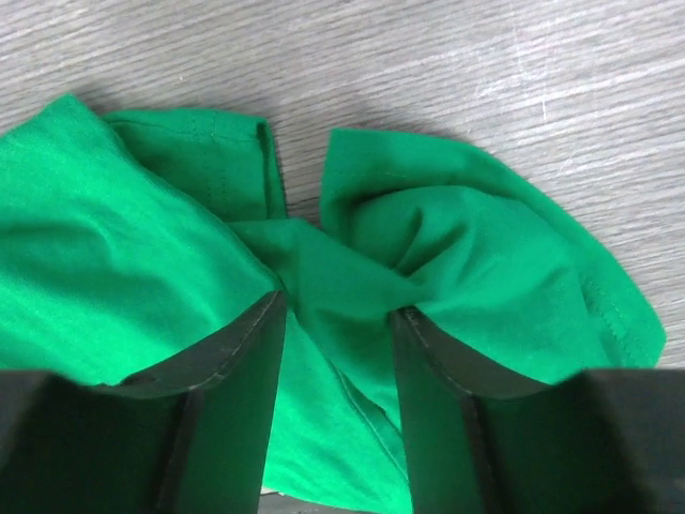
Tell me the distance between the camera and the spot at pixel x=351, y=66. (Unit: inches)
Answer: 5.5 inches
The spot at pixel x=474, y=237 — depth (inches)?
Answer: 5.4 inches
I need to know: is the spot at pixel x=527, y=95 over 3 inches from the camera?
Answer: Yep
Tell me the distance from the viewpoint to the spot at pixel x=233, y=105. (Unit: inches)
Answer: 5.7 inches
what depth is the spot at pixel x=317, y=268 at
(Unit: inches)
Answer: 5.7 inches
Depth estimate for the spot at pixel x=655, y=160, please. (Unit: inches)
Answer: 5.9 inches
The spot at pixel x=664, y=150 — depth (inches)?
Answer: 5.8 inches
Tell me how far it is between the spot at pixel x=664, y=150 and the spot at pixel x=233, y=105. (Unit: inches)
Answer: 6.0 inches
